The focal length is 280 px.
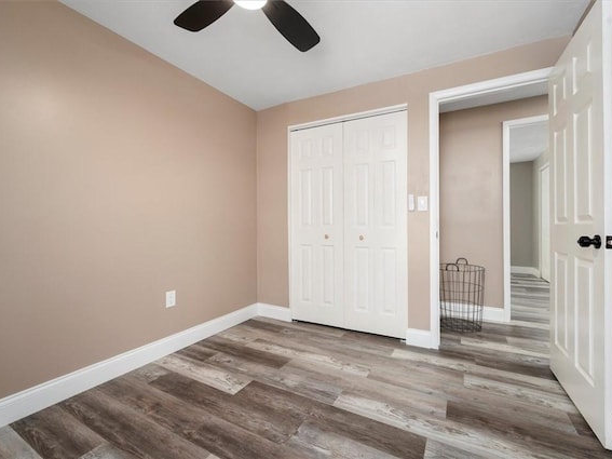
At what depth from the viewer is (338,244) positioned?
9.30 ft

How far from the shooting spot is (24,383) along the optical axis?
1.59 m

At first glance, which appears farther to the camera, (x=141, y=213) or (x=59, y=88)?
(x=141, y=213)

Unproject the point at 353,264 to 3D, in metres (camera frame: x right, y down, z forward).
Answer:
(0.49, 0.35, 2.75)

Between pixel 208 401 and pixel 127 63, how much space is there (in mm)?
2400

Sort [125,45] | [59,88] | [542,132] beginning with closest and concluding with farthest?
[59,88] → [125,45] → [542,132]

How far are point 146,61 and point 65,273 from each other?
5.43ft

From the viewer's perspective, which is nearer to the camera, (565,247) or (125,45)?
(565,247)

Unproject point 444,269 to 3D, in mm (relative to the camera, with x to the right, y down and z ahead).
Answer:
(1643, 472, 3196)

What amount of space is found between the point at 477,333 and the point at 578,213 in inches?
64.6

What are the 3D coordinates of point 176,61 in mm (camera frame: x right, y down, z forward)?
(-1063, -1393, 2326)

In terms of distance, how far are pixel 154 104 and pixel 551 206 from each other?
305cm

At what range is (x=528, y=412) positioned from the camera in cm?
148

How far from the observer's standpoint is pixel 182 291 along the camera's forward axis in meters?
2.48

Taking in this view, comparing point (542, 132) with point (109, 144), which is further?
point (542, 132)

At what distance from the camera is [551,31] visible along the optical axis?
187 centimetres

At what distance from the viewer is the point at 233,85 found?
8.94ft

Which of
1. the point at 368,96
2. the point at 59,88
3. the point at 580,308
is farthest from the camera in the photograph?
the point at 368,96

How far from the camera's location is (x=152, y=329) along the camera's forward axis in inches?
88.2

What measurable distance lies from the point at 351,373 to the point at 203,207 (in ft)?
6.31

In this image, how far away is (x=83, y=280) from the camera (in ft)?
6.04

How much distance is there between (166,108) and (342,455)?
2.66m

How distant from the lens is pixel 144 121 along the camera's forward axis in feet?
7.14
